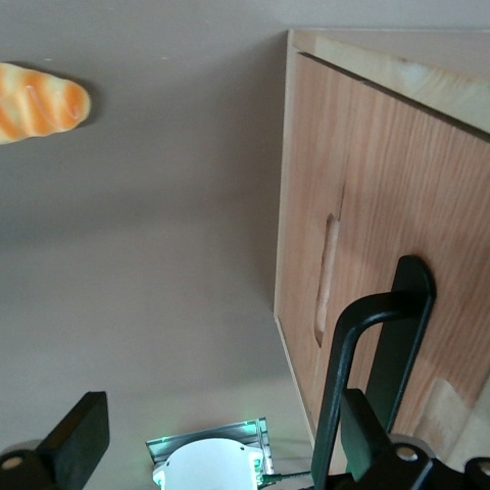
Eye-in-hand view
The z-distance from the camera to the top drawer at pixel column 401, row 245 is 19.2 cm.
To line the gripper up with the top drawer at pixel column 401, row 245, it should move 8.5 cm right and 5.0 cm up.
